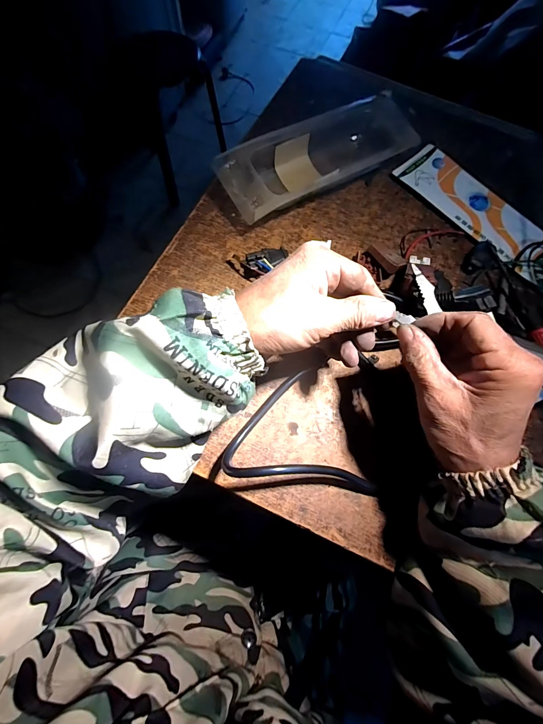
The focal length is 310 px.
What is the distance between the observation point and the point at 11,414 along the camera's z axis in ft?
0.641

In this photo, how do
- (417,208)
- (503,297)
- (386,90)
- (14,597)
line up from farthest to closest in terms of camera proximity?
1. (386,90)
2. (417,208)
3. (503,297)
4. (14,597)

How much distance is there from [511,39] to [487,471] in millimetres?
1554

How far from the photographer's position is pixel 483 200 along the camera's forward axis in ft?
1.329

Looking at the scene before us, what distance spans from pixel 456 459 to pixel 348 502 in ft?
0.354

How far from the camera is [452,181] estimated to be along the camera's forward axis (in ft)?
1.357

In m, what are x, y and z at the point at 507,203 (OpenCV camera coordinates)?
(0.310, -0.208, 0.412)

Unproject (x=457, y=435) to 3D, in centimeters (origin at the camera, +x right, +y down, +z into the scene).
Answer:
(12.4, 4.9, 21.0)

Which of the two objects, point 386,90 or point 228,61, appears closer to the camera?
point 386,90

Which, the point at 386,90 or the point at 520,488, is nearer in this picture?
the point at 520,488

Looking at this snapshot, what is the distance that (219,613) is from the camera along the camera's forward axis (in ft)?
1.347

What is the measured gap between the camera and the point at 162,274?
34.1 centimetres

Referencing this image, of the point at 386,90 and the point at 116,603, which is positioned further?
the point at 386,90

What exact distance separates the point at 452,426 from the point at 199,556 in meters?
0.465

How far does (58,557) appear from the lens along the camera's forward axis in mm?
227

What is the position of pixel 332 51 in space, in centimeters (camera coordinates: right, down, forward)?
(36.1, -184.2, 186.0)

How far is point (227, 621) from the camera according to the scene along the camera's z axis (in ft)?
1.331

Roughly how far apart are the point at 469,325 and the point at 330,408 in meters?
0.142

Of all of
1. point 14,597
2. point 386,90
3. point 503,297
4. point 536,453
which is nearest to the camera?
point 14,597

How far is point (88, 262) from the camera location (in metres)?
1.365

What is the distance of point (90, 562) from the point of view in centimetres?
24.5

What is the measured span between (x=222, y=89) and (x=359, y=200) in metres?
1.771

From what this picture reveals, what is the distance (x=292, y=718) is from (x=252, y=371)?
0.261 metres
